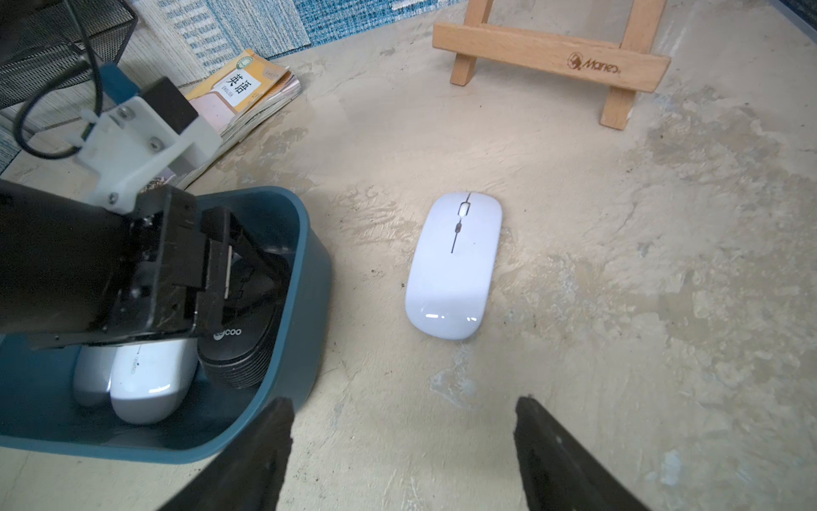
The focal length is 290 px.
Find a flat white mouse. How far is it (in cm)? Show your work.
Position in the image: (454, 265)
Endpoints: (435, 336), (471, 192)
Apparent size = √((471 - 435)² + (336 - 192)²) = 148 px
True size ≈ 10.9 cm
Depth = focal length · true size / apparent size = 290 · 10.9 / 148 = 21.4 cm
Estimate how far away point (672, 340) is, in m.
0.171
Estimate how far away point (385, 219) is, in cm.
26.3
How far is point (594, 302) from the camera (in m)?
0.190
